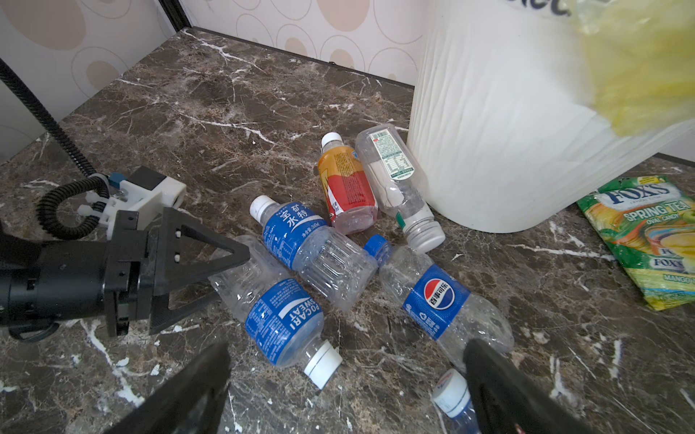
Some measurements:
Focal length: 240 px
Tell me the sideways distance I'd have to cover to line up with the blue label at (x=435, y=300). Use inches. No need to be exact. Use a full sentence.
The TCP must translate sideways to align with the blue label at (x=435, y=300), by 3 in to the right.
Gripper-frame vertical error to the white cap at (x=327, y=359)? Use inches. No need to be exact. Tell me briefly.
It's 4 in down in the gripper's frame.
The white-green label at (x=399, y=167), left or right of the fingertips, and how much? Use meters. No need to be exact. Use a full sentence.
The lateral shift required before the jaws line up with the white-green label at (x=399, y=167) is 0.07 m to the right.
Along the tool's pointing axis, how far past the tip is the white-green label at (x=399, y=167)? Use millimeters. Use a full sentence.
The axial distance from the jaws to the white-green label at (x=399, y=167) is 221 mm.
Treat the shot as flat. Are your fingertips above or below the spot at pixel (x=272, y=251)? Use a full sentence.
The fingertips appear below the spot at pixel (x=272, y=251) in the shot.
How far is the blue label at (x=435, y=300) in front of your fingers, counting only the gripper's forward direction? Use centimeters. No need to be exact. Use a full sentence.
The fingertips would draw level with the blue label at (x=435, y=300) after a forward move of 10 cm.
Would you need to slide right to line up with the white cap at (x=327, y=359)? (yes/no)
No.
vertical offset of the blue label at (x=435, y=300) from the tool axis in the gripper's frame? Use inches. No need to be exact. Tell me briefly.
Move 3 in down.
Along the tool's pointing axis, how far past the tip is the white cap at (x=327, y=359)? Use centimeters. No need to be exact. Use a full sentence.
Ignoring sideways offset, the white cap at (x=327, y=359) is ahead of the fingertips along the gripper's pointing direction by 7 cm.
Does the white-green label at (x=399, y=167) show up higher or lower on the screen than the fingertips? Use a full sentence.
The white-green label at (x=399, y=167) is higher in the photo.
